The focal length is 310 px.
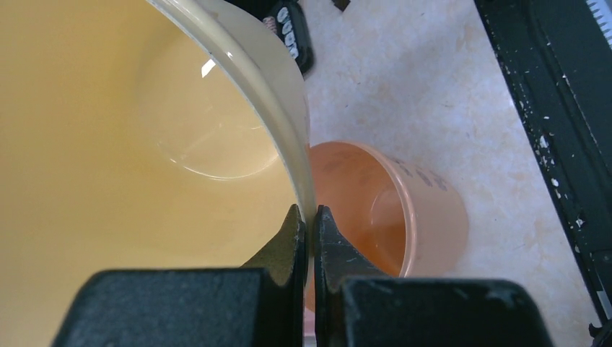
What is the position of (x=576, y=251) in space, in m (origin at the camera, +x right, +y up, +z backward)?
(0.361, -0.106, -0.419)

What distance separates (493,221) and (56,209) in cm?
54.7

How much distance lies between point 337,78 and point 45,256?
0.65 meters

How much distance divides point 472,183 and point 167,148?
0.47m

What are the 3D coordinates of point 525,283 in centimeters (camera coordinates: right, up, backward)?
(31.6, -16.3, -45.6)

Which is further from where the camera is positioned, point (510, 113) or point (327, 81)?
point (327, 81)

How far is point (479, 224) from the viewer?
0.50 meters

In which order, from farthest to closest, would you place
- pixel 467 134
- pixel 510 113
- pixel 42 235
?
pixel 467 134 > pixel 510 113 > pixel 42 235

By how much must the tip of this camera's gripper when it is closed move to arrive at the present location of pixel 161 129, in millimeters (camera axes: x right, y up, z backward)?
(-124, 55, -107)

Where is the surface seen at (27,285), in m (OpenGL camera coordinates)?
(-0.187, -0.074, -0.203)

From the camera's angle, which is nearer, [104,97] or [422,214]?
[104,97]

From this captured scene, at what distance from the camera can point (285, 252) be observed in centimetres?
8.8

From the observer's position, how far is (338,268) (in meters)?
0.08

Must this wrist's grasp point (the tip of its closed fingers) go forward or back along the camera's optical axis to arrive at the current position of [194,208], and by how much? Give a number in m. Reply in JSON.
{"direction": "forward", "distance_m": 0.113}

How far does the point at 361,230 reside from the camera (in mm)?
645

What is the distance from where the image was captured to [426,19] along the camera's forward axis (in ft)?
1.96

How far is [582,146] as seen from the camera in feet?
1.38

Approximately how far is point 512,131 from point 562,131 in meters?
0.06

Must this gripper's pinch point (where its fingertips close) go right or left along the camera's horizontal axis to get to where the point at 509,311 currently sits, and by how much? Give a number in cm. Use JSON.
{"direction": "right", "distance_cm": 2.0}

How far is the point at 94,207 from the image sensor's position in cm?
24.4

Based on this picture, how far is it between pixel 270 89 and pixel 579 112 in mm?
503

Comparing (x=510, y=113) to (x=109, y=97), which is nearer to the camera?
(x=109, y=97)

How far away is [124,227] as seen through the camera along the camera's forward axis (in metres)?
0.25

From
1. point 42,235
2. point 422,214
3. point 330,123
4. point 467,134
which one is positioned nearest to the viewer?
point 42,235

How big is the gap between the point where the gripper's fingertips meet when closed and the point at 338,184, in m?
0.44

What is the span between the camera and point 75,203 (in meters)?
0.24

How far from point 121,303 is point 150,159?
25.8cm
